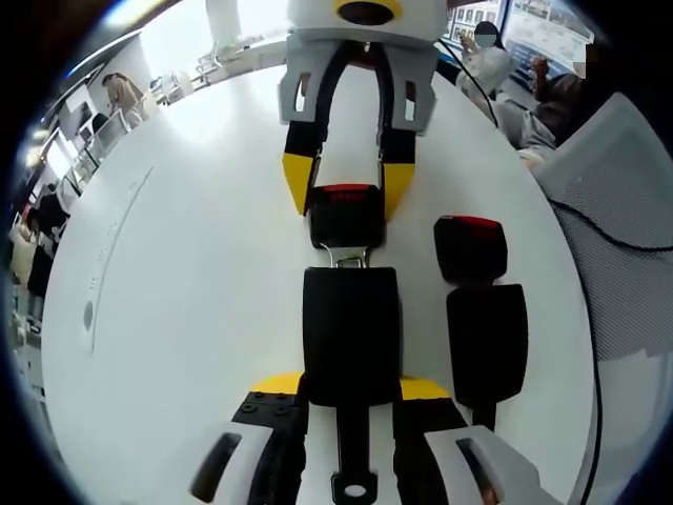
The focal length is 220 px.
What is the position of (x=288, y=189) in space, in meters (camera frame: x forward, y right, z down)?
(0.178, -0.049, -0.068)

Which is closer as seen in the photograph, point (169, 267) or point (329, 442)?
point (329, 442)

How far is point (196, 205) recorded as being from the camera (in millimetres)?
175

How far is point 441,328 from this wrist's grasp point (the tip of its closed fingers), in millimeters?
64

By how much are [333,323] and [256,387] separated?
49 millimetres

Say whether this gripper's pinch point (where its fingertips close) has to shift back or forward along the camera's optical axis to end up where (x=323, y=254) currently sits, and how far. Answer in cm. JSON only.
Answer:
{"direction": "forward", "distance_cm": 3.7}

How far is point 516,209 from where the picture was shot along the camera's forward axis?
17.6 centimetres

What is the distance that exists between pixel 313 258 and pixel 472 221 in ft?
0.369

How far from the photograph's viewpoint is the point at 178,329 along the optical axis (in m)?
0.128

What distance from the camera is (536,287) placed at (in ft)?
0.466

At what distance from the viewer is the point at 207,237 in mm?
160

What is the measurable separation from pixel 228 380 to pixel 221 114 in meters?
0.385

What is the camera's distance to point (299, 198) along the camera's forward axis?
0.154 m

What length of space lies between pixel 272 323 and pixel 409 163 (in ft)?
0.450

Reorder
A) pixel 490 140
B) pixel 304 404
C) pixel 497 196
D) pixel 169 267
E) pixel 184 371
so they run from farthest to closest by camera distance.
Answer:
pixel 490 140 → pixel 497 196 → pixel 169 267 → pixel 184 371 → pixel 304 404

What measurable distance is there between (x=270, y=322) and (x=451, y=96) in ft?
1.522

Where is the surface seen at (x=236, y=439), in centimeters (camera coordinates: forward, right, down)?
(5.0, -3.5, 5.5)

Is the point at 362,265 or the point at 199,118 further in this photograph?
the point at 199,118

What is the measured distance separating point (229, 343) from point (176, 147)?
31.8 centimetres

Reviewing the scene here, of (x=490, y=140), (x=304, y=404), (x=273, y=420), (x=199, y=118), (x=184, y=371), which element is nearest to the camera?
(x=273, y=420)

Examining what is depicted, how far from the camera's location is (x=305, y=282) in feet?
0.373

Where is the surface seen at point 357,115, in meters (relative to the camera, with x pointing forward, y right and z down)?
(0.233, 0.014, -0.196)

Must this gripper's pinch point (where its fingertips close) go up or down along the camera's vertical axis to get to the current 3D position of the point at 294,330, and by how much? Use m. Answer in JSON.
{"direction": "up", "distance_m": 0.021}

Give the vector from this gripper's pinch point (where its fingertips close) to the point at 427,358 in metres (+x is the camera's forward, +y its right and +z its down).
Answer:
(0.009, 0.047, -0.004)

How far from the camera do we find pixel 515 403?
0.107 meters

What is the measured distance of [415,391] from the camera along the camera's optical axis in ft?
0.286

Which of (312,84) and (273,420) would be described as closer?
(273,420)
